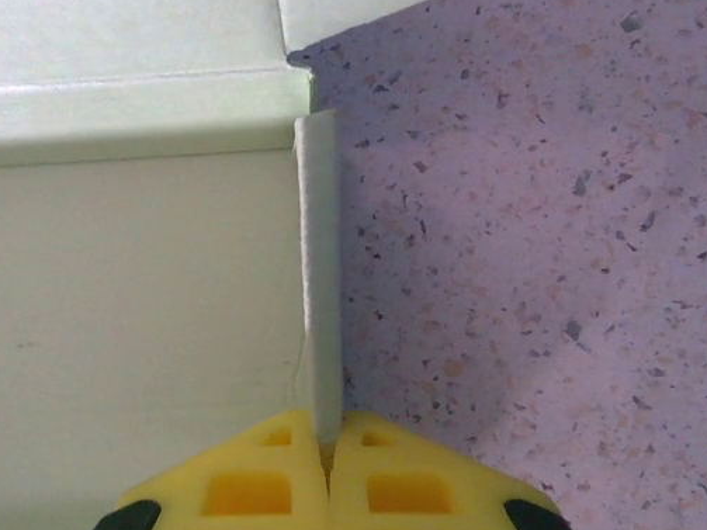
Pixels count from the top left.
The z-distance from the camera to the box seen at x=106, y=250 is 12 centimetres.
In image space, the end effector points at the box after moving up.
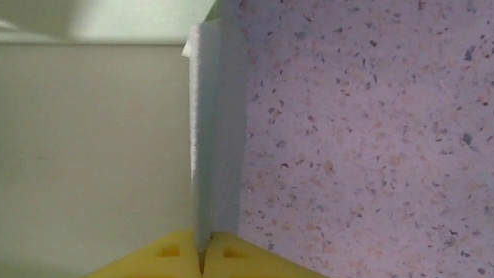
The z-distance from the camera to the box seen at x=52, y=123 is 13 centimetres.
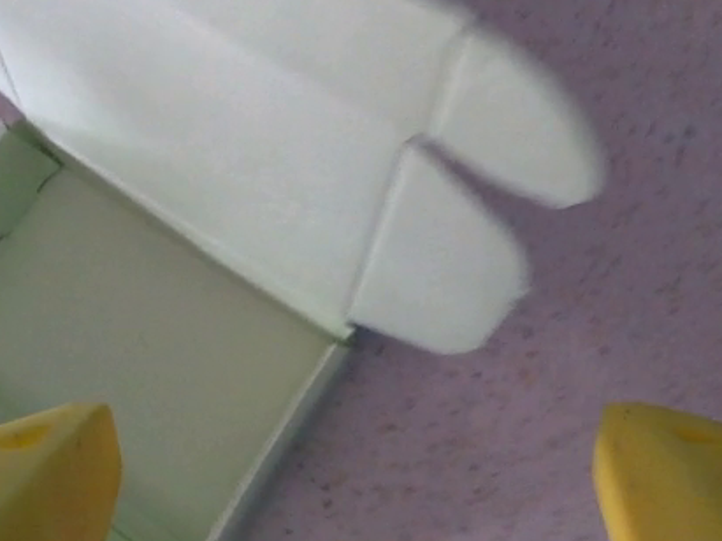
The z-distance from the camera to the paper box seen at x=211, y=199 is 21 centimetres.
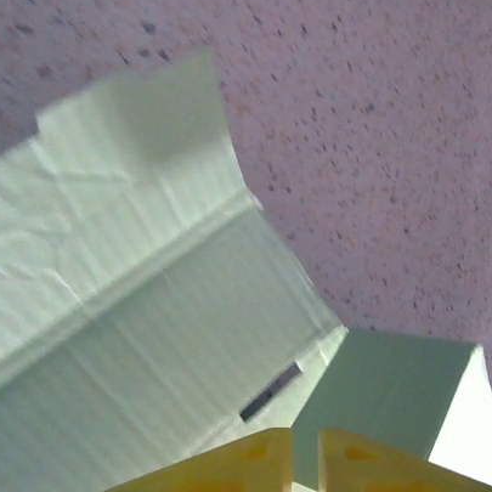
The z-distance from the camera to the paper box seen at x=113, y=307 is 13 centimetres.
